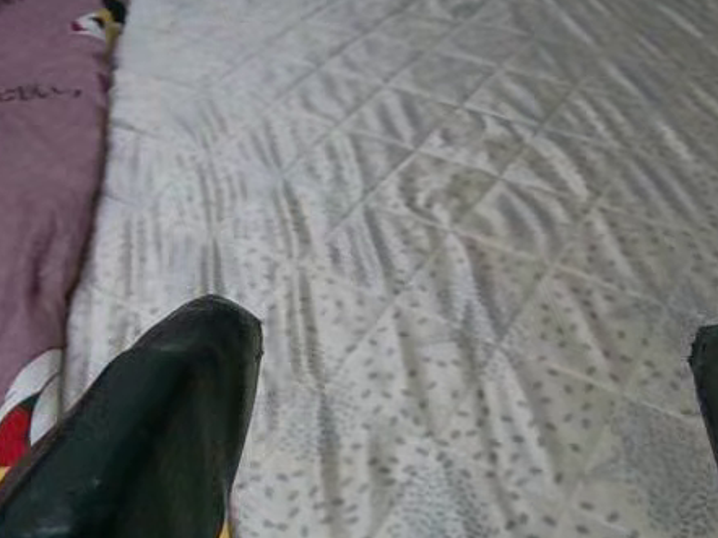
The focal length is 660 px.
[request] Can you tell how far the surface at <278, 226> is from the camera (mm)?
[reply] In camera coordinates, the surface at <278, 226> has a depth of 626 millimetres.
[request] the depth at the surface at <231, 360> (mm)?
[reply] In camera coordinates, the surface at <231, 360> has a depth of 87 millimetres.
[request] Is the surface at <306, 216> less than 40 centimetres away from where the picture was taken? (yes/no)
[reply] no
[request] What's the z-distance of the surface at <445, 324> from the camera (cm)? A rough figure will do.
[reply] From the lens, the surface at <445, 324> is about 53 centimetres away.
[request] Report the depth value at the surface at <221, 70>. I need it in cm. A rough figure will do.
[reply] The surface at <221, 70> lies at roughly 84 centimetres from the camera.
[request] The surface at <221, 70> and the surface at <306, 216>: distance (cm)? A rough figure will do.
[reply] The straight-line distance between the surface at <221, 70> and the surface at <306, 216> is 30 centimetres.
